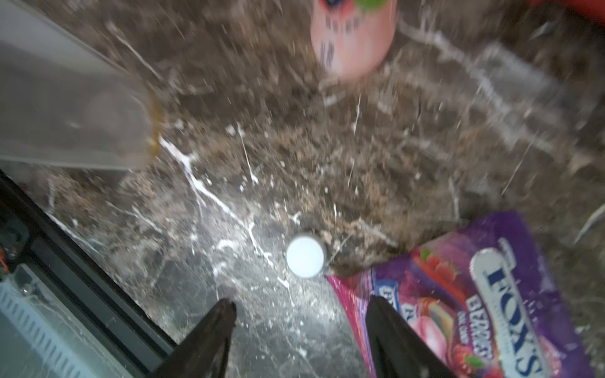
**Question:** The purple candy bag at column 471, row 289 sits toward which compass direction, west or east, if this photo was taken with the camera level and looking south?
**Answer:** West.

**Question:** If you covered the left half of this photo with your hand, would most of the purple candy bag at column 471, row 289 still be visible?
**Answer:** Yes.

